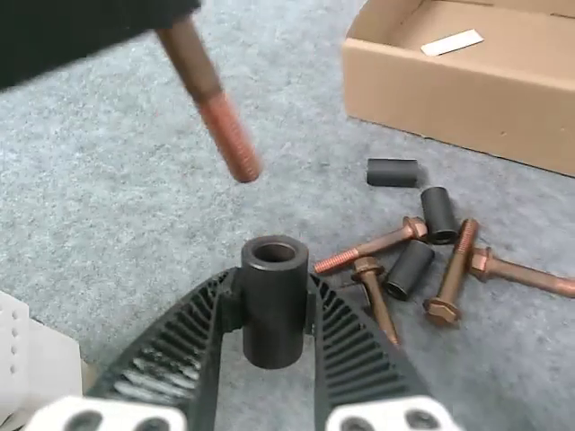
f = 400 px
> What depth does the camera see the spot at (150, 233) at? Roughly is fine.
30 centimeters.
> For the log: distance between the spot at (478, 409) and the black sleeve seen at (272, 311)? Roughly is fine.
15 centimeters.
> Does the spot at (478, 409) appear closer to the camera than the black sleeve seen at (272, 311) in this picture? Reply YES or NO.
NO.
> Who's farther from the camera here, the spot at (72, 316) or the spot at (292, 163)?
The spot at (292, 163).
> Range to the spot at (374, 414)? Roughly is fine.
7 centimeters.
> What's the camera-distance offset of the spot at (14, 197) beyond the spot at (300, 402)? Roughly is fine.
11 centimeters.
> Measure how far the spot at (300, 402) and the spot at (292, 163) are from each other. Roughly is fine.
17 centimeters.
